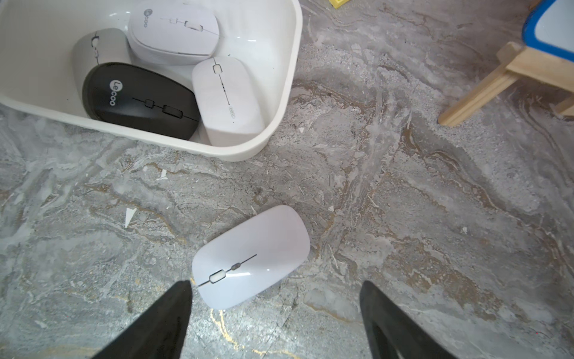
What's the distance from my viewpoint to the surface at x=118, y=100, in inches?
About 7.0 in.
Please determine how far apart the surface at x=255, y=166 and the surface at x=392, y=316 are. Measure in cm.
About 17.1 cm.
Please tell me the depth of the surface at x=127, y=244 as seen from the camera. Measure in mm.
About 199 mm.
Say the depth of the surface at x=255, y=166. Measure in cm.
About 21.8 cm.
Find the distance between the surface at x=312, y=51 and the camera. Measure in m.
About 0.247 m.
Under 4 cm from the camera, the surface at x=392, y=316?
Nope.
